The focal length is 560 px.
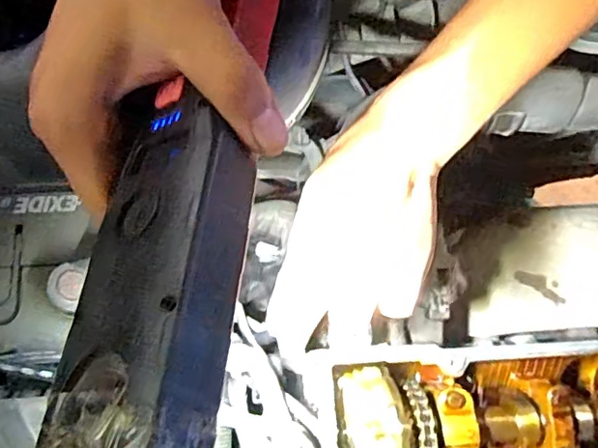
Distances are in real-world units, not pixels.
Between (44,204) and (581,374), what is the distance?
446mm

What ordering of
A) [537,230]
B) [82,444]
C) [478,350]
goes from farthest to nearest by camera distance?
[537,230]
[478,350]
[82,444]

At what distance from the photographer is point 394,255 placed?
35.4 cm

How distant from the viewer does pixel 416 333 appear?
0.449 m

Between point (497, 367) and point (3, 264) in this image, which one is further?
point (497, 367)

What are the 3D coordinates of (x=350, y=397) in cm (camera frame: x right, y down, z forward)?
(3.5, 12.6, 40.3)

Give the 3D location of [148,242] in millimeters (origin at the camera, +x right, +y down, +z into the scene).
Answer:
(-54, 7, 193)

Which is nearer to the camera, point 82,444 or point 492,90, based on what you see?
point 82,444

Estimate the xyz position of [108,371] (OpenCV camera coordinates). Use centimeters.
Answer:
(-6.1, 4.7, 17.1)

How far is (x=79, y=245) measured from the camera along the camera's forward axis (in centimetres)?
38.4

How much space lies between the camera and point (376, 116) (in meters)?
0.374

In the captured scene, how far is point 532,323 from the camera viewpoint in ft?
1.662

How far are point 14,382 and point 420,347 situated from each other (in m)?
0.291

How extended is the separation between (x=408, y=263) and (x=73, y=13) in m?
0.232

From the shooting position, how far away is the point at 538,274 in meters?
0.521

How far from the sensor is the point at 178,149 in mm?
210

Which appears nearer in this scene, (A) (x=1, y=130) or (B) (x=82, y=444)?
(B) (x=82, y=444)

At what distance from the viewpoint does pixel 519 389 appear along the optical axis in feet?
1.444

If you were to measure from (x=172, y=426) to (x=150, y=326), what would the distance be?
0.032 metres

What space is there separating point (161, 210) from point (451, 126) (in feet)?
0.714

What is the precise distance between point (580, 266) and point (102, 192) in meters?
0.451

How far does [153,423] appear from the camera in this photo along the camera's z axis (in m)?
0.153

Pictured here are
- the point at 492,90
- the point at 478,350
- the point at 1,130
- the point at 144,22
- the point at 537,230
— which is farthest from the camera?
the point at 537,230
